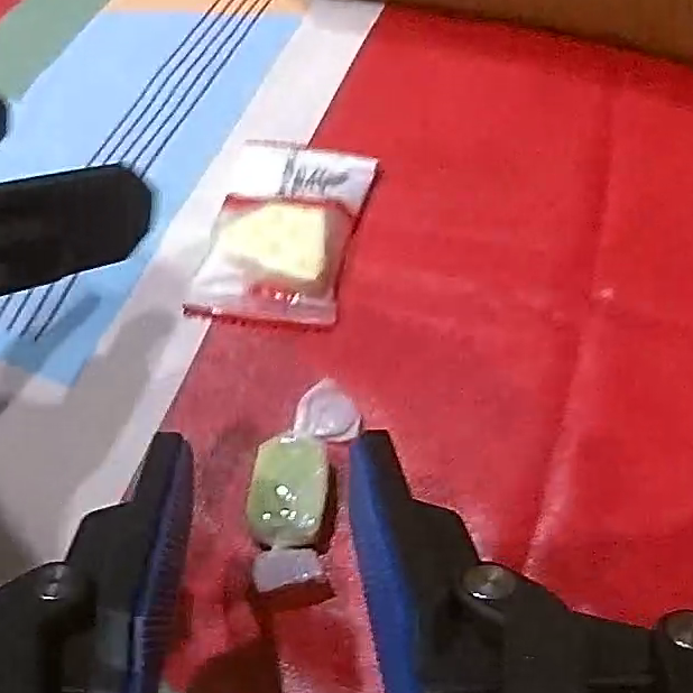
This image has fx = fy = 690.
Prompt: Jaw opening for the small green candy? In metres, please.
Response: 0.016 m

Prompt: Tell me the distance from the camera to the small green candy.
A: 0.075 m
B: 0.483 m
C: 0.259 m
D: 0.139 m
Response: D

